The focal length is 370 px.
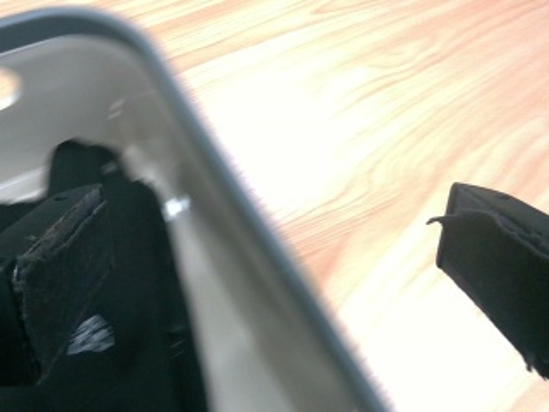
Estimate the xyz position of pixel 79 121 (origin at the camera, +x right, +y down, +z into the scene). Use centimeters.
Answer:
(-10.5, -4.6, 19.2)

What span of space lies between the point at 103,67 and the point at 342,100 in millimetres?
166

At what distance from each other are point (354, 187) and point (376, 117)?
0.062m

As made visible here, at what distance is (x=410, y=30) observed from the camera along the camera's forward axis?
12.49 inches

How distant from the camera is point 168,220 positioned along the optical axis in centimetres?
21.0

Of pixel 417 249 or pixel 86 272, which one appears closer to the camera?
pixel 86 272

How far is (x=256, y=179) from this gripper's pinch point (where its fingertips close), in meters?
0.124

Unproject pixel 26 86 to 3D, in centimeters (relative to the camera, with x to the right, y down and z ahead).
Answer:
(-11.1, -5.3, 15.8)

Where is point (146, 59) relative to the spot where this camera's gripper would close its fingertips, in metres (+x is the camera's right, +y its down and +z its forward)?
(-0.054, -0.062, 0.036)

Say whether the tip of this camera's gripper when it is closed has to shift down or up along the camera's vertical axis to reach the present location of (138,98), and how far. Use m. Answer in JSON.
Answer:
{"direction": "up", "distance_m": 0.055}

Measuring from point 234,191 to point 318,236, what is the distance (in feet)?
0.360

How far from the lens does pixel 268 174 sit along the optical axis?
0.237 m

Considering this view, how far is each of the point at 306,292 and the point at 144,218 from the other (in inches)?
4.76

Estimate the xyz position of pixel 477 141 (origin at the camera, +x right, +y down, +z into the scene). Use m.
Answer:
(0.147, -0.047, 0.281)

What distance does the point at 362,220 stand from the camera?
0.777 ft

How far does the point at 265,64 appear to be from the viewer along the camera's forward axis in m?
0.271

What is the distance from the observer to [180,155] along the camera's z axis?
0.171 metres

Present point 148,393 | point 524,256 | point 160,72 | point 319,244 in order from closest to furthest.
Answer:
point 524,256
point 160,72
point 148,393
point 319,244

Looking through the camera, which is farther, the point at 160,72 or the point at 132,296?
the point at 132,296

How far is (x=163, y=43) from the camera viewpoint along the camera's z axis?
262 mm

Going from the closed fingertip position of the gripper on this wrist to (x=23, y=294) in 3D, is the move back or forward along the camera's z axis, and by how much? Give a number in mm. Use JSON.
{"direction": "back", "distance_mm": 54}

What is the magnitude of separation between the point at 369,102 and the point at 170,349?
21.2cm

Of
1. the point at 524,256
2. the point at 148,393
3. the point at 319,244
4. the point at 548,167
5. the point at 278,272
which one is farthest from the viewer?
the point at 548,167

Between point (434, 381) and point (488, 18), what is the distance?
12.49 inches

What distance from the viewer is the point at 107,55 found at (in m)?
0.160

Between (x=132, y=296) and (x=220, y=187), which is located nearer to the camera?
(x=220, y=187)

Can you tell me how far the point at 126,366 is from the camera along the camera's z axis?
171 mm
